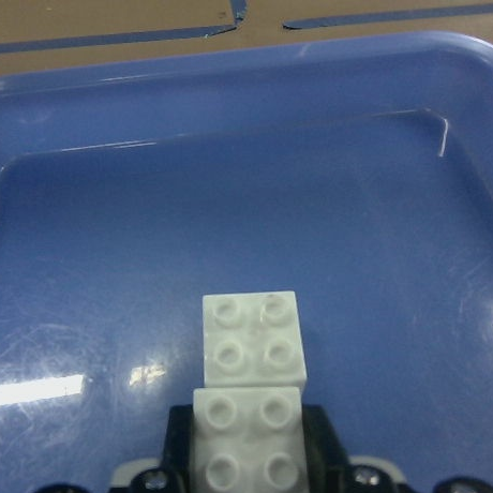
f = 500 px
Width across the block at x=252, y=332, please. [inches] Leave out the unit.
1.2
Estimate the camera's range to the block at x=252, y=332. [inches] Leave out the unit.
6.5
